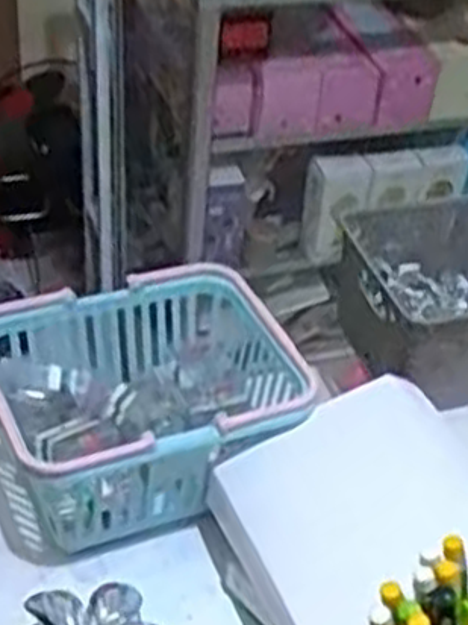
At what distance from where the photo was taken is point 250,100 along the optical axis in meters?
1.403

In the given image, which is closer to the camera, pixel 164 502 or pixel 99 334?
pixel 164 502

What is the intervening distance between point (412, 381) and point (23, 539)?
0.227 meters

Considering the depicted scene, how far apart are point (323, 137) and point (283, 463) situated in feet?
3.350

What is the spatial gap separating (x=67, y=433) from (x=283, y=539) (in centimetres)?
13.2

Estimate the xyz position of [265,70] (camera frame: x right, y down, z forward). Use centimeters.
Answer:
(4.2, -30.6, 138.2)

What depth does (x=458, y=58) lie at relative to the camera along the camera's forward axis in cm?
150.7

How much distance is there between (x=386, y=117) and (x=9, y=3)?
1.304 metres

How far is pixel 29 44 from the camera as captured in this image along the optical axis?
2.679 metres

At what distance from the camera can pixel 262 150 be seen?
148.4 cm

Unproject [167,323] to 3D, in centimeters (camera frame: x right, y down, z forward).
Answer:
(-3.9, 0.7, 60.5)

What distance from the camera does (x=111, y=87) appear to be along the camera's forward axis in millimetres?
1888

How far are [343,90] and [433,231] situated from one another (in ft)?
2.798

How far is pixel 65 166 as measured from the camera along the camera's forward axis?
85.57 inches

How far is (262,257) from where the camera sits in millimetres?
1646

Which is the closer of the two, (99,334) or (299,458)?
(299,458)

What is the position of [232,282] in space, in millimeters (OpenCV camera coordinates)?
(-1, -16, 597)

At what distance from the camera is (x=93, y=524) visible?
0.525 metres

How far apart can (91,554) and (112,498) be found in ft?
0.128

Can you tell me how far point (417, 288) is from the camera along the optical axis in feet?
2.052
